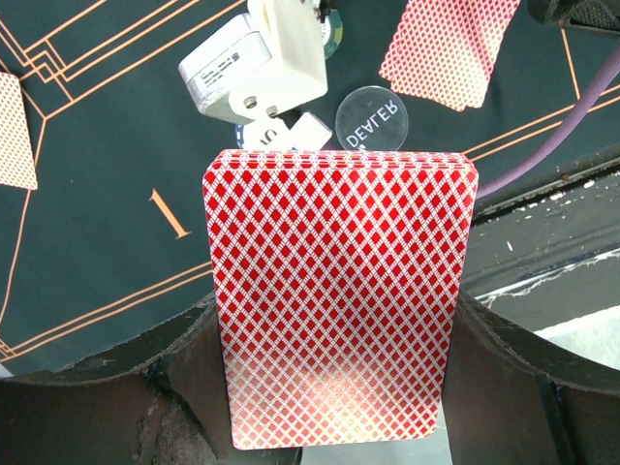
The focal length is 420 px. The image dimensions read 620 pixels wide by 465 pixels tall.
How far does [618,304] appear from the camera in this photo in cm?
32.5

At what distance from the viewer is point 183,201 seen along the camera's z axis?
334mm

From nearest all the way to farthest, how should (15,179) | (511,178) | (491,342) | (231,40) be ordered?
1. (491,342)
2. (231,40)
3. (511,178)
4. (15,179)

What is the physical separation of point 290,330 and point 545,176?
26.2 cm

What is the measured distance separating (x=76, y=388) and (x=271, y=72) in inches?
5.81

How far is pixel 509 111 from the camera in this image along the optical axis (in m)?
0.273

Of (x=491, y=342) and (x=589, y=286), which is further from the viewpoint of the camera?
(x=589, y=286)

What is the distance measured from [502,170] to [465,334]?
223 millimetres

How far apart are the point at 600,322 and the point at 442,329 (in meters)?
0.312

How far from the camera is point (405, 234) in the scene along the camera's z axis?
98 mm

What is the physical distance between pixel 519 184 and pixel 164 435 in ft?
0.965

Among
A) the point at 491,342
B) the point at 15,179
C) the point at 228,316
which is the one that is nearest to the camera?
the point at 491,342

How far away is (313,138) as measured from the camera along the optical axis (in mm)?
289

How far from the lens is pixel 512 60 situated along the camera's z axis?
0.259 metres

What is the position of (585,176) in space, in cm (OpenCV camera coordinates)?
(20.2, -4.1, 29.0)

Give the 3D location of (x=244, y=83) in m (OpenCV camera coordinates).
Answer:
(-0.027, -0.061, 0.175)

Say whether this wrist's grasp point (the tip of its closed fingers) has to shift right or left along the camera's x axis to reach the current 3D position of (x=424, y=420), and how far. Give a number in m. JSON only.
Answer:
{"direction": "right", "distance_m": 0.024}

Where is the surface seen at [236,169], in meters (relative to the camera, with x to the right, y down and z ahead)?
(-0.016, -0.014, 0.093)

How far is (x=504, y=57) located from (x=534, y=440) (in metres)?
0.257

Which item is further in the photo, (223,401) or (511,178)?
(511,178)

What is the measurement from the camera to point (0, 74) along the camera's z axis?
0.988 ft

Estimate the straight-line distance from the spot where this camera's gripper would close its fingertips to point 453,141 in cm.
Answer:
18.4

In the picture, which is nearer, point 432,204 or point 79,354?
point 432,204

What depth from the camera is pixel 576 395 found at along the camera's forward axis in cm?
5.5

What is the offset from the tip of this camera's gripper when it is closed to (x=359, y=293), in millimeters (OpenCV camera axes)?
(1, -4, -44)

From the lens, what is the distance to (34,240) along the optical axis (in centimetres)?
36.7

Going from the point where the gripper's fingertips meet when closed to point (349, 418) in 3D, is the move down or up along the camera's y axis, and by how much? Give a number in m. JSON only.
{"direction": "down", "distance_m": 0.036}
